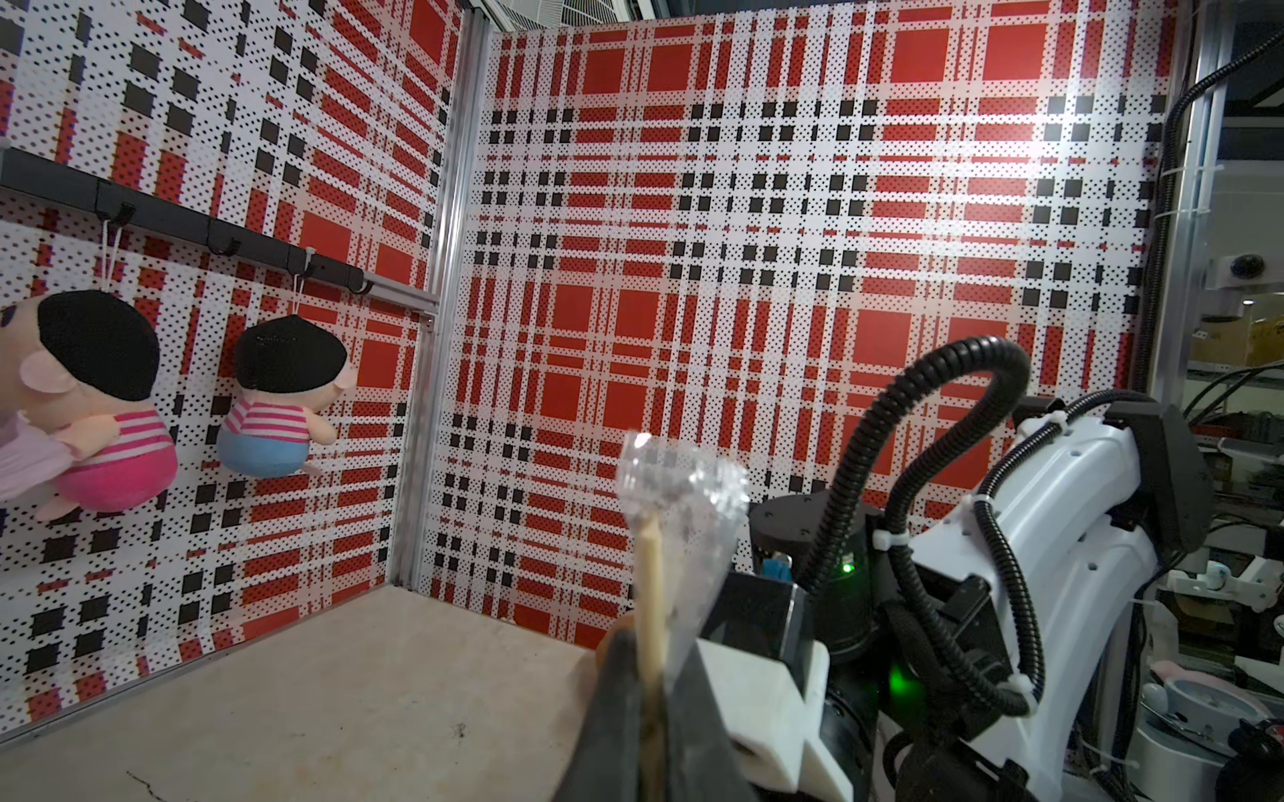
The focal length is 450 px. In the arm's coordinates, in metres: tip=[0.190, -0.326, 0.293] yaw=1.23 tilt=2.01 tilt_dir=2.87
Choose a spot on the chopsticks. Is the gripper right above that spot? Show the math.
Chopsticks: pixel (651, 590)
Going straight down, the gripper lands: below the image
Gap right in the image ≈ -0.003 m
Gap up in the image ≈ -0.027 m (as if seen from straight overhead; perspective puts the point's pixel above the landing spot)
Image right, in the arm's axes = (cos(yaw), sin(yaw)) = (cos(1.23), sin(1.23)) = (0.334, 0.942)
Image up, in the arm's axes = (-sin(yaw), cos(yaw)) = (-0.942, 0.334)
Move = gap right × image right + gap up × image up = -0.003 × (0.334, 0.942) + (-0.027) × (-0.942, 0.334) = (0.024, -0.012) m
Target = tip + move = (0.190, -0.326) + (0.024, -0.012) = (0.214, -0.338) m
Distance to move = √(0.024² + (-0.012)²) = 0.027 m
Lined up (within 0.02 m)? 0.027 ≥ 0.02, so no
